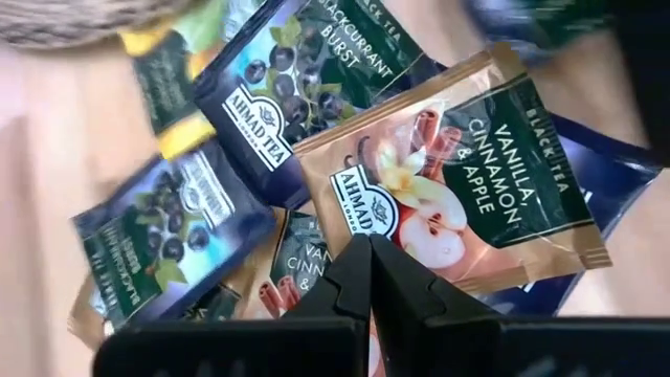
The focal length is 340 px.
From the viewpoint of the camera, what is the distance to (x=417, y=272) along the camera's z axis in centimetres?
7.6

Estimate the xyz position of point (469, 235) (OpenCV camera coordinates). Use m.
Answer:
(0.035, 0.012, 0.093)

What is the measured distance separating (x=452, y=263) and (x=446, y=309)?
37mm

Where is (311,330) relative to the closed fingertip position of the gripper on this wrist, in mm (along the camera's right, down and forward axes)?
(-14, -4, -75)

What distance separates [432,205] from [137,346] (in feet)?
0.26

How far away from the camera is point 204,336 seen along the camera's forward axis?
3.4cm

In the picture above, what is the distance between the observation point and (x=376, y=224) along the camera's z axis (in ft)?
0.34

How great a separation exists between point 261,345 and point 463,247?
0.236 feet

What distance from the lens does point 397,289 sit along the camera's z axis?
0.234ft

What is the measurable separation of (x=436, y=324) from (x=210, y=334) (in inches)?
1.39

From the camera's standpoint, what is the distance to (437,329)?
5.3 centimetres

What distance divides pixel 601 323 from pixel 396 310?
0.04 metres

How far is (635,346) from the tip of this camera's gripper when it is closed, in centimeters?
7.6

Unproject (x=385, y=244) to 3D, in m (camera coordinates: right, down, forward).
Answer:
(0.012, 0.015, 0.095)

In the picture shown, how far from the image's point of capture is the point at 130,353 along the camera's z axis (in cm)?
3.5

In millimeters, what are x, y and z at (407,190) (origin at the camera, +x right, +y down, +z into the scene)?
(19, 0, 99)

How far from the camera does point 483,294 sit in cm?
9.3

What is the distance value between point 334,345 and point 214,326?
13 mm

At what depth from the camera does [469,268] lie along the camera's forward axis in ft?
0.31

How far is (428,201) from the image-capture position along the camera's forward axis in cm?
9.7
